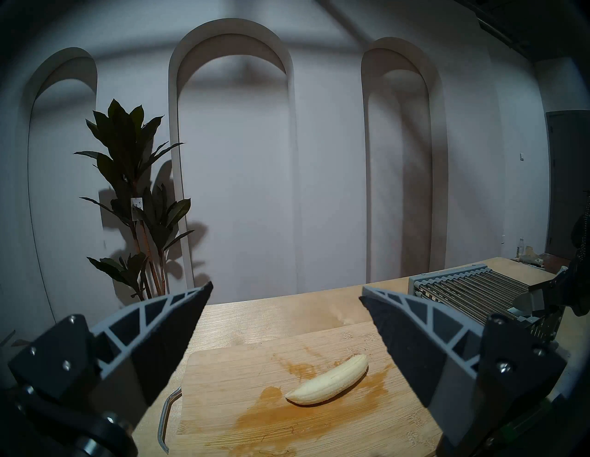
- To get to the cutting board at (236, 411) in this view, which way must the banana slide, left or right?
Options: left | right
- left
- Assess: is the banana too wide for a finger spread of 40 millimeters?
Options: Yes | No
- No
